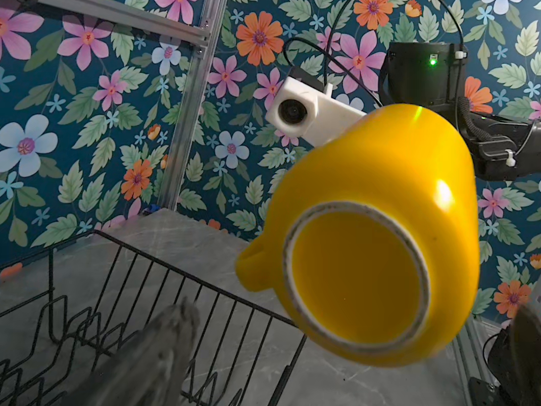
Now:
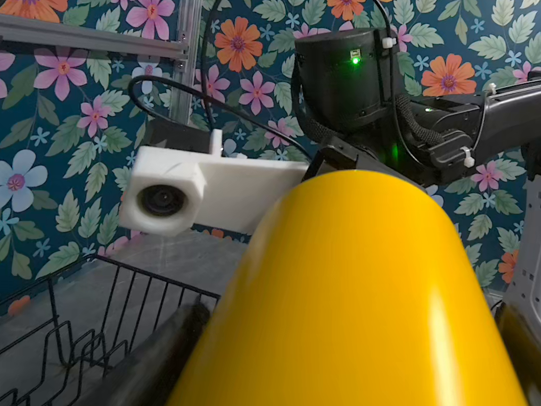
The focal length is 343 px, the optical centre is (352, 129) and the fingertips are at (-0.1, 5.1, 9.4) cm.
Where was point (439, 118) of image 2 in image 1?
[490, 124]
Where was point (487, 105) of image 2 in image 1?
[535, 127]
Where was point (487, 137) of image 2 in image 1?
[529, 151]
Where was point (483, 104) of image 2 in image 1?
[532, 124]
